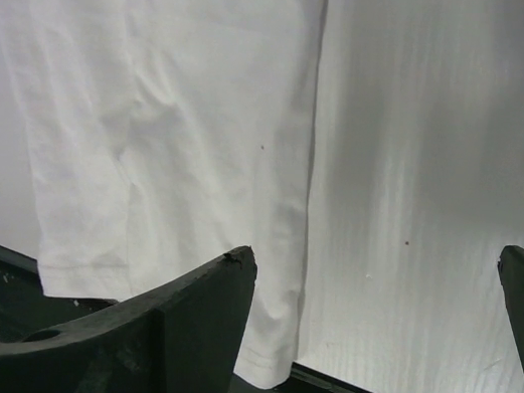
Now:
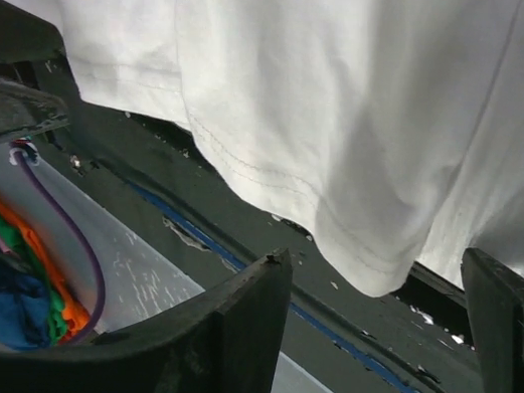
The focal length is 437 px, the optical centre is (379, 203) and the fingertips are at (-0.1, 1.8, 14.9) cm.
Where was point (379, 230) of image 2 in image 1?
[263, 341]
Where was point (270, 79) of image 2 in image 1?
[185, 259]
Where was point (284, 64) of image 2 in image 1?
[193, 249]
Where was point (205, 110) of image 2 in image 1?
[144, 284]
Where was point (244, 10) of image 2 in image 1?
[168, 217]
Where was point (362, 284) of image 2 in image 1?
[256, 380]
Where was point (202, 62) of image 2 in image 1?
[142, 255]
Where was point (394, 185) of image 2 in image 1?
[264, 303]
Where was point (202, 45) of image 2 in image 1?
[142, 245]
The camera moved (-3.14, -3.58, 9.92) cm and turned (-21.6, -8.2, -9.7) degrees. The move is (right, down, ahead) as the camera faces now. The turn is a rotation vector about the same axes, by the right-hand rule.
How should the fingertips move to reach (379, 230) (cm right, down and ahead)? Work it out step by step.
Match in image 1: (263, 341)
Lens distortion: small
Without the rotation = (263, 341) rotated by (21.6, 8.2, 9.7) degrees = (325, 156)
Parallax in y = 156 - 230 = -74 px
Pixels from centre = 156 - 203 = -47 px
Depth = (focal length * move down - pixels from centre * move ahead) / parallax = (437 * (-3.58) - (-47) * 9.92) / (-74) = (-1564.46 - (-466.24)) / (-74) = -1098.22 / (-74) = 14.8 cm
Right of the camera = (x - centre x) * depth / focal length = (379 - 379) * 14.8 / 437 = 0.0 cm
Down from the camera = (y - centre y) * depth / focal length = (230 - 203) * 14.8 / 437 = 0.9 cm
Offset = (right, down, depth) - fingertips = (0.0, 0.9, 14.8) - (-0.1, 1.8, 14.9) = (0.1, -0.9, -0.1) cm
Between the fingers? maybe
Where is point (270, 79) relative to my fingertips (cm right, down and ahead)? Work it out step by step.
Match in image 1: (185, 259)
Lens distortion: small, but there's too little parallax to triangulate reliably
Depth by eye ≈ 14.4 cm
Right of the camera = (x - centre x) * depth / focal length = (270 - 379) * 14.4 / 437 = -3.6 cm
Down from the camera = (y - centre y) * depth / focal length = (79 - 203) * 14.4 / 437 = -4.1 cm
Offset = (right, down, depth) - fingertips = (-3.6, -4.1, 14.4) - (-0.1, 1.8, 14.9) = (-3.5, -5.9, -0.5) cm
Between the fingers? no
